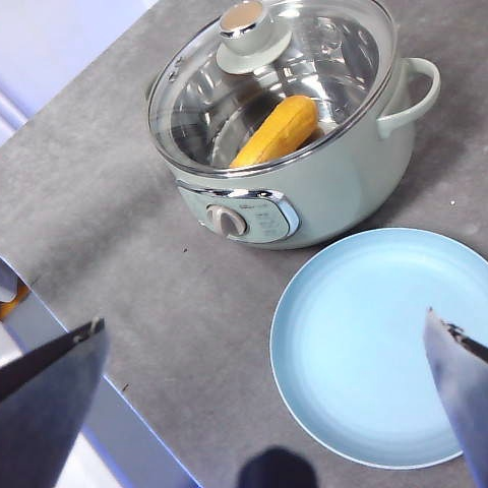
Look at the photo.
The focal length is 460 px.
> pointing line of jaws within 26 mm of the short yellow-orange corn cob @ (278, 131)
yes
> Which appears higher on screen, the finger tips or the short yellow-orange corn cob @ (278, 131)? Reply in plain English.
In the photo, the short yellow-orange corn cob @ (278, 131) appears higher than the finger tips.
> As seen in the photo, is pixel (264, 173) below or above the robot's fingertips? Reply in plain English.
Pixel (264, 173) appears above the robot's fingertips in the photo.
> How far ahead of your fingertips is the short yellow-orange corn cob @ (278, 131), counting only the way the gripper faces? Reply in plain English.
The short yellow-orange corn cob @ (278, 131) lies ahead of the gripper tips, along the gripper axis, by 13.6 in.
